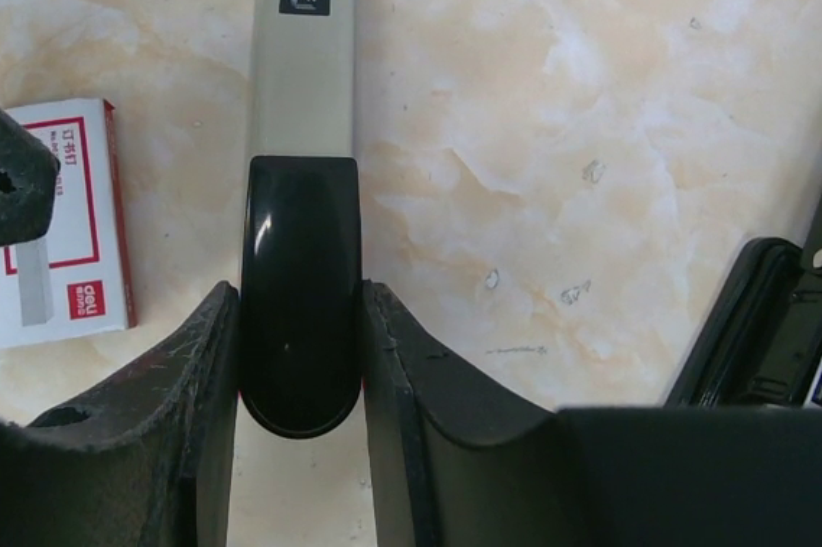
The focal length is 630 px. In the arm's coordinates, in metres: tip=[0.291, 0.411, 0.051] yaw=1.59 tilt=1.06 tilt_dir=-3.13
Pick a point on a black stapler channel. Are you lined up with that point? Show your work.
Black stapler channel: pixel (799, 344)
Spot straight below the gripper: (308, 293)
Gap right in the picture ≈ 0.128 m
Gap up in the picture ≈ -0.011 m
Picture right, in the arm's axes = (cos(yaw), sin(yaw)) = (cos(1.59), sin(1.59)) = (-0.019, 1.000)
Picture up, in the arm's axes = (-sin(yaw), cos(yaw)) = (-1.000, -0.019)
Move = gap right · picture right + gap up · picture up = 0.128 · (-0.019, 1.000) + (-0.011) · (-1.000, -0.019) = (0.009, 0.128) m
Goal = tip + move = (0.291, 0.411) + (0.009, 0.128) = (0.300, 0.539) m
Distance to move = √(0.009² + 0.128²) = 0.128 m
Lined up (within 0.02 m)? 0.128 ≥ 0.02, so no
